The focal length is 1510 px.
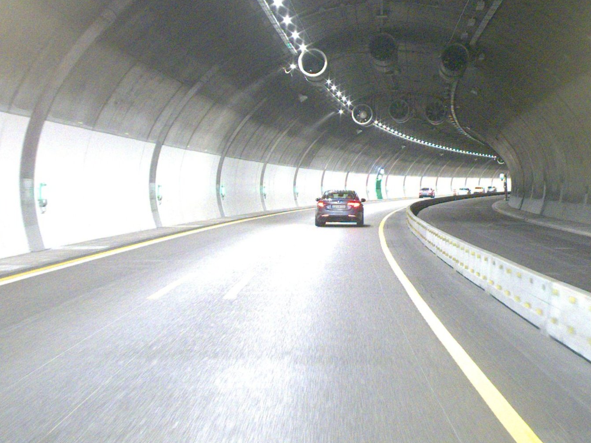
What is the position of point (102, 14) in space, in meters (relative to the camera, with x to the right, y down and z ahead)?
(-4.18, -4.45, 32.77)

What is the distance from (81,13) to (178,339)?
17.6 m

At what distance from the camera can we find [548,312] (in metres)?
15.8

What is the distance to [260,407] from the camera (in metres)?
10.4

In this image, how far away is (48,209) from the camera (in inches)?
1392

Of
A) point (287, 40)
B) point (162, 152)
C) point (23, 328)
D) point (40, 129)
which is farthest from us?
point (287, 40)

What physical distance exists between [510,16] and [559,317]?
3839cm

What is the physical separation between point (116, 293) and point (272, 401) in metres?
10.7

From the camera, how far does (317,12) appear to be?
180 feet

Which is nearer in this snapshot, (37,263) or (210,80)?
(37,263)

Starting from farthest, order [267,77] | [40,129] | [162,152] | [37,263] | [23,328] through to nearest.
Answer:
[267,77] → [162,152] → [40,129] → [37,263] → [23,328]

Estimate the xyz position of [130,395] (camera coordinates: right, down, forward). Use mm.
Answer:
(-1190, 1243, 10952)

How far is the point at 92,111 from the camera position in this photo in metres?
38.8

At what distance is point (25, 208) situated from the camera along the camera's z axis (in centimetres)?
3295

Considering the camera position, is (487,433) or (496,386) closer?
(487,433)

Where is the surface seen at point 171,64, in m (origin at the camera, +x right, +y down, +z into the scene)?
(-3.67, -4.61, 44.65)

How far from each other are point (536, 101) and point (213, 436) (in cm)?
6615

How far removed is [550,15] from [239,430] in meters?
40.3

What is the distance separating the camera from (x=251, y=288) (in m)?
22.3

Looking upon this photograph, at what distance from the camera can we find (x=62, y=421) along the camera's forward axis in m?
9.71

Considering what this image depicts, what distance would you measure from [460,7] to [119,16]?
2246 centimetres

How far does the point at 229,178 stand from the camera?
7365cm

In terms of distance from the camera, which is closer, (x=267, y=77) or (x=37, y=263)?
(x=37, y=263)
